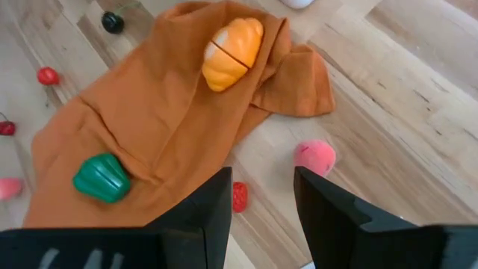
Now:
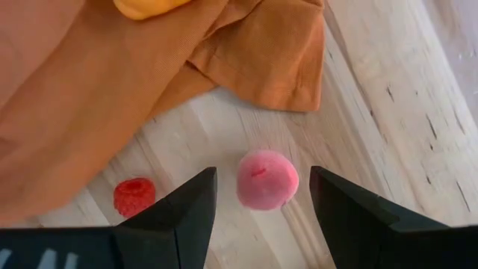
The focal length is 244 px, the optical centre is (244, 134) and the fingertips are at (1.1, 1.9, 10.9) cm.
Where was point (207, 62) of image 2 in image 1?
[261, 101]
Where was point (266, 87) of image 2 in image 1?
[298, 104]
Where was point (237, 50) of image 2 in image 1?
[276, 90]
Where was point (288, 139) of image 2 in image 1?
[323, 132]
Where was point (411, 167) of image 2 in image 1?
[419, 127]
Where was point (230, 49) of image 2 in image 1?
[272, 90]
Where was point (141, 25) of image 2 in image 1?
[223, 93]
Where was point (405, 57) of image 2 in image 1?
[381, 61]
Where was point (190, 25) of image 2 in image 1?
[247, 84]
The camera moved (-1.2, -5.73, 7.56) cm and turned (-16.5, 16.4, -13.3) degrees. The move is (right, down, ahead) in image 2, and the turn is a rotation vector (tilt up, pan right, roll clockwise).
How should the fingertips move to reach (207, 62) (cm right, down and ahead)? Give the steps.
Match in image 1: (261, 101)
Lens distortion: small
With the camera's turn undone = (261, 101) rotated by (16.5, -16.4, 13.3) degrees = (206, 20)
Shift in y = 20 − 62 = -42 px
Pixels from centre = 20 − 134 = -114 px
Depth = (focal length × move down − pixels from centre × move ahead) ÷ shift = (244 × (-5.73) − (-114) × 7.56) ÷ (-42) = (-1398.12 − (-861.84)) ÷ (-42) = -536.28 ÷ (-42) = 12.8 cm
Right of the camera = (x − centre x) × depth ÷ focal length = (207 − 244) × 12.8 ÷ 244 = -1.9 cm
Down from the camera = (y − centre y) × depth ÷ focal length = (62 − 134) × 12.8 ÷ 244 = -3.8 cm
Offset = (right, down, depth) − fingertips = (-1.9, -3.8, 12.8) − (1.1, 1.9, 10.9) = (-3.0, -5.7, 1.9) cm
Between the fingers? no
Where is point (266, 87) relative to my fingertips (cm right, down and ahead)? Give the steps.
Match in image 1: (298, 104)
Lens distortion: small
With the camera's turn undone = (298, 104) rotated by (16.5, -16.4, 13.3) degrees = (243, 36)
Shift in y = 36 − 87 = -51 px
Pixels from centre = 36 − 134 = -98 px
Depth = (focal length × move down − pixels from centre × move ahead) ÷ shift = (244 × (-5.73) − (-98) × 7.56) ÷ (-51) = (-1398.12 − (-740.88)) ÷ (-51) = -657.24 ÷ (-51) = 12.9 cm
Right of the camera = (x − centre x) × depth ÷ focal length = (266 − 244) × 12.9 ÷ 244 = 1.2 cm
Down from the camera = (y − centre y) × depth ÷ focal length = (87 − 134) × 12.9 ÷ 244 = -2.5 cm
Offset = (right, down, depth) − fingertips = (1.2, -2.5, 12.9) − (1.1, 1.9, 10.9) = (0.1, -4.4, 2.0) cm
Between the fingers? no
